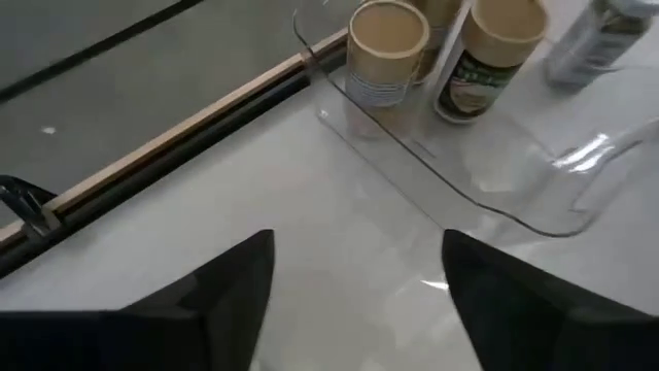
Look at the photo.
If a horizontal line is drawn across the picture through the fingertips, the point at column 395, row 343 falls below it.
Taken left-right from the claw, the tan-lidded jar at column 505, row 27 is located 0.118 meters to the right.
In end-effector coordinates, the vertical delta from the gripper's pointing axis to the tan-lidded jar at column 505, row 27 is 0.084 meters up.
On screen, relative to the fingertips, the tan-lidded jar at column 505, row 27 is higher.
